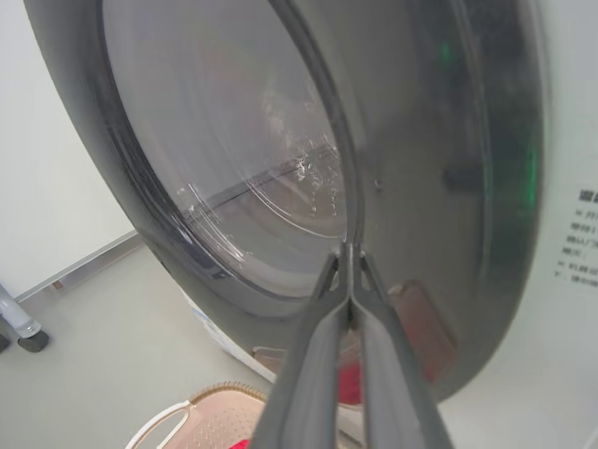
Input: The point at (210, 260) is less than 0.8 m from camera, true? Write 1 for yes and 0 for no.
Output: 1
Input: The point at (16, 65) is less than 1.3 m from camera, true? Write 1 for yes and 0 for no.
Output: 1
Input: The point at (147, 111) is less than 0.78 m from camera, true? Write 1 for yes and 0 for no.
Output: 1
Input: The point at (90, 86) is less than 0.2 m from camera, true? Write 1 for yes and 0 for no.
Output: 0
Input: The point at (199, 383) is less than 0.3 m from camera, true? Write 1 for yes and 0 for no.
Output: 0
Input: The point at (53, 325) is less than 0.4 m from camera, true? Write 1 for yes and 0 for no.
Output: 0
